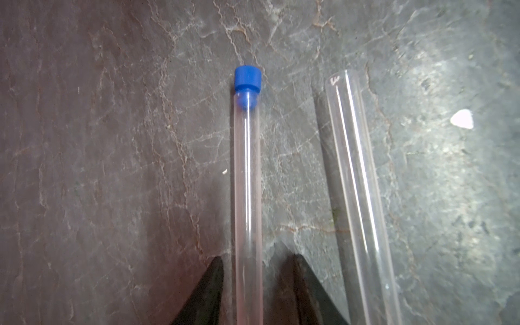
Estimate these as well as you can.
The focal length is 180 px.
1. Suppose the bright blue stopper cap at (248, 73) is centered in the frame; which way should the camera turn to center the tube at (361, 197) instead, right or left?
Right
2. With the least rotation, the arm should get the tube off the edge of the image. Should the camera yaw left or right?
Left
